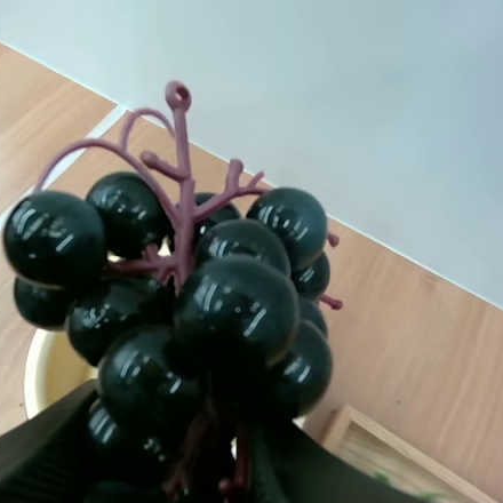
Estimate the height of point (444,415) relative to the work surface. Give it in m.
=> It's 0.000 m up.
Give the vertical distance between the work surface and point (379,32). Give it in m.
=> Its height is 0.172 m.
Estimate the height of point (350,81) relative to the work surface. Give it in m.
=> It's 0.135 m up.
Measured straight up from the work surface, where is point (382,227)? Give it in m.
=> Its height is 0.020 m.
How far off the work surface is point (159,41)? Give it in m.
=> Its height is 0.097 m.
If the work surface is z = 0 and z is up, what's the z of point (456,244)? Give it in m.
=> Its height is 0.043 m.
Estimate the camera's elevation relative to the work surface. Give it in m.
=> The camera is at 0.326 m.
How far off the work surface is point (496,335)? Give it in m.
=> It's 0.000 m up.
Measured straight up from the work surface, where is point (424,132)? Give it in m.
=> Its height is 0.122 m.
